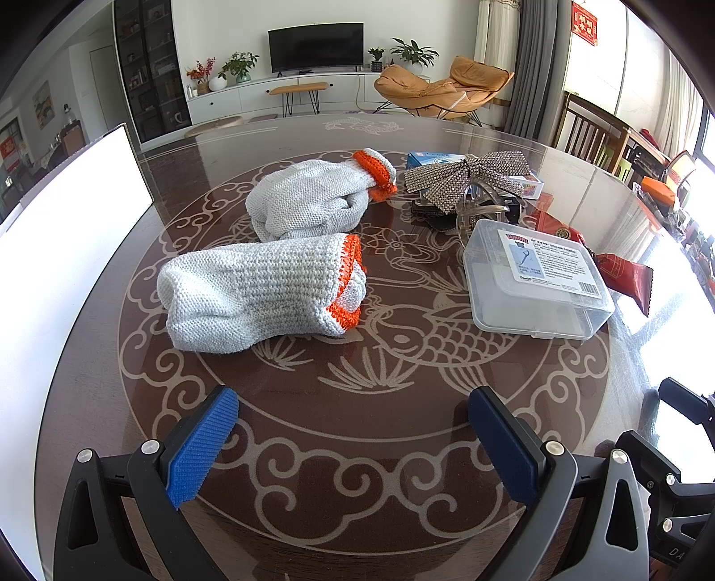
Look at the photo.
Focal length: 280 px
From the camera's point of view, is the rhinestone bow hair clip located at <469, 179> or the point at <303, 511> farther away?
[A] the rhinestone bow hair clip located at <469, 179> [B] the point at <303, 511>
A
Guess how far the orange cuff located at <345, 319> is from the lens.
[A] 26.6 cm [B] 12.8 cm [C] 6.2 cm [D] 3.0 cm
B
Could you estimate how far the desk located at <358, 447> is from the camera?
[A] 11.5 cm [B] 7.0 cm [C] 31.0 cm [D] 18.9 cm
A
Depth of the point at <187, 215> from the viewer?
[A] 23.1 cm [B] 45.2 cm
A
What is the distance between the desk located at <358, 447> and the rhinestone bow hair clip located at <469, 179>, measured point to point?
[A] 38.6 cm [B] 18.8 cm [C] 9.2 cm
B
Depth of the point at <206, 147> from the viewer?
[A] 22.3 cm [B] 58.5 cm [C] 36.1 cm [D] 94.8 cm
C
